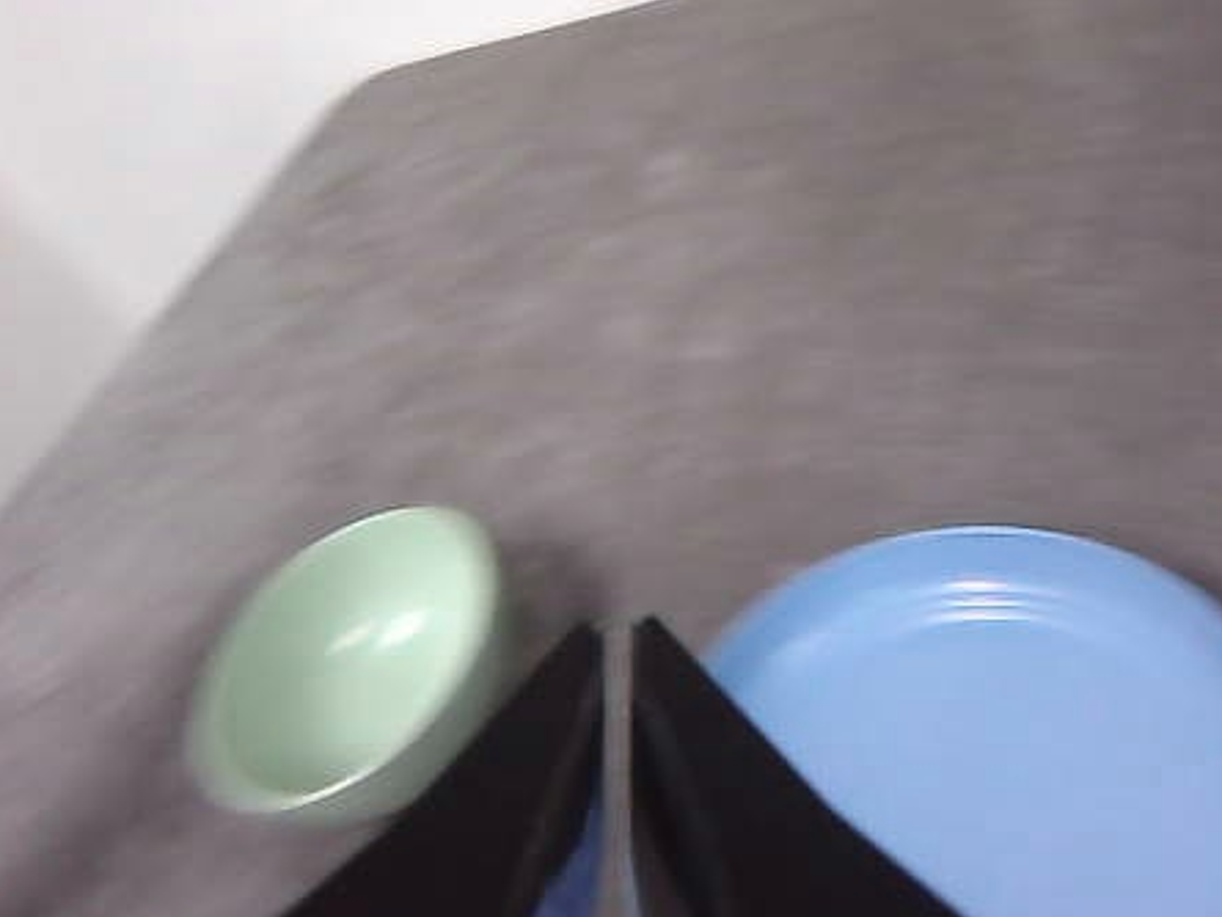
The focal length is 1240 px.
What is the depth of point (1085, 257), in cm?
52.2
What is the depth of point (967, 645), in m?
0.418
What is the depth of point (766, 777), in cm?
9.0
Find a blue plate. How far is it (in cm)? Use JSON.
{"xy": [1019, 706], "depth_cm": 39.5}
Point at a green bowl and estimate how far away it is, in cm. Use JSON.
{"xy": [353, 673], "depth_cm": 55.2}
